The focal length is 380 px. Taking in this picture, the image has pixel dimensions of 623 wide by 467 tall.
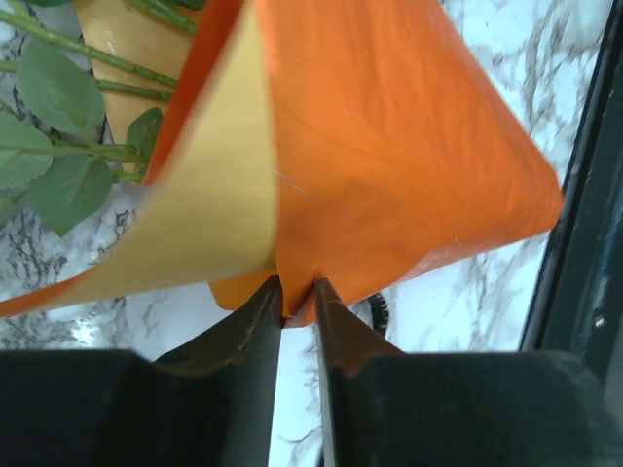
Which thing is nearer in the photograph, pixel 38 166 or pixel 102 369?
pixel 102 369

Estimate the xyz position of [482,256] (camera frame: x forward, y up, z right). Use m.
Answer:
(0.325, -0.016, 0.144)

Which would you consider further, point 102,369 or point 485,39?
point 485,39

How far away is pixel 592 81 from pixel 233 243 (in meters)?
0.412

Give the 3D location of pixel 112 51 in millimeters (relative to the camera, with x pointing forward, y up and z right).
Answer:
(185, 92, -99)

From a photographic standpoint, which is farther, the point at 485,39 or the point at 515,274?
the point at 515,274

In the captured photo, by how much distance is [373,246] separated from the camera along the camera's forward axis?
6.08 inches

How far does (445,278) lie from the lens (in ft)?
1.017

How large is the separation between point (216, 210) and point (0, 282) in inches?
5.78

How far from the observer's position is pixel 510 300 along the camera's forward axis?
34.8 cm

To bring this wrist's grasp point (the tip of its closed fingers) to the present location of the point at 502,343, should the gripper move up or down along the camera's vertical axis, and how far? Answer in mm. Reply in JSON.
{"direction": "down", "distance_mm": 79}

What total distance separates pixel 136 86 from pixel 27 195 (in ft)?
0.243

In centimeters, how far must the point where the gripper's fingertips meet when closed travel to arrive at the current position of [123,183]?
12.0

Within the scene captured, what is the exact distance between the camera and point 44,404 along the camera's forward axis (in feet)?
0.102

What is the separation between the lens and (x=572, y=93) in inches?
13.90

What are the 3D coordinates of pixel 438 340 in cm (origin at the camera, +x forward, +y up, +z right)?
(31.5, -8.4, 10.3)

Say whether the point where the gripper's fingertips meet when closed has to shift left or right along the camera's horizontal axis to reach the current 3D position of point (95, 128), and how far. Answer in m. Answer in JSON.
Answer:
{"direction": "left", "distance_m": 0.092}

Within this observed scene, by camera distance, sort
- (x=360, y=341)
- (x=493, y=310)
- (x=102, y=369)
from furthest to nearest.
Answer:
(x=493, y=310) > (x=360, y=341) > (x=102, y=369)

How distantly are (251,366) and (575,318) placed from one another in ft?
1.421

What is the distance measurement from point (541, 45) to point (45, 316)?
1.370ft

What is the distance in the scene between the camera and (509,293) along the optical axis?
13.64 inches

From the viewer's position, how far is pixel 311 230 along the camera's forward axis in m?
0.133

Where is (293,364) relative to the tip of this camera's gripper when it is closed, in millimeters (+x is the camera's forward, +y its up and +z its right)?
(110, -67, -8)

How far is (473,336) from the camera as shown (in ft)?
1.091

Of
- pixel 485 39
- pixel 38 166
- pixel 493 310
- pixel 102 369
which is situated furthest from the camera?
pixel 493 310

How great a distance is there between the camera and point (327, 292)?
0.409 feet

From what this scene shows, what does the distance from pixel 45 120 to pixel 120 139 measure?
3.6 centimetres
